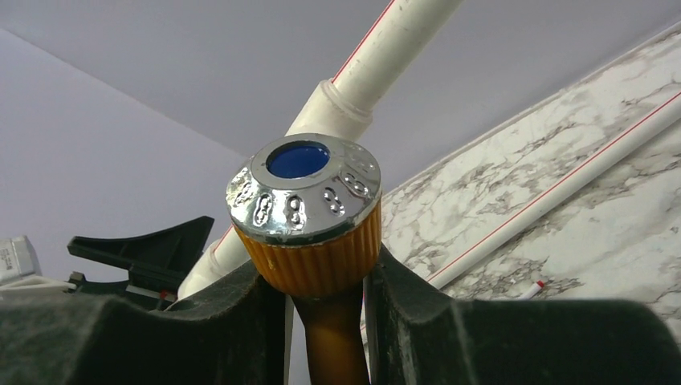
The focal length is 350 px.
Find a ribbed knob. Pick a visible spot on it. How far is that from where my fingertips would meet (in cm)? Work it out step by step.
Where the fingertips would meet: at (330, 238), depth ≈ 14.9 cm
Ribbed knob: at (303, 190), depth ≈ 7.8 cm
Ahead = object depth - fingertip depth = 7.8 - 14.9 = -7.1 cm
Right of the fingertips ≈ -0.3 cm
Down from the fingertips ≈ -2.0 cm
Total distance = √(ahead² + right² + down²) = √((-7.1)² + (-0.3)² + (-2.0)²) = 7.4 cm
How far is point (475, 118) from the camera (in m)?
0.671
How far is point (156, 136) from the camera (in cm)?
81.2
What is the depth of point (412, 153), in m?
0.783
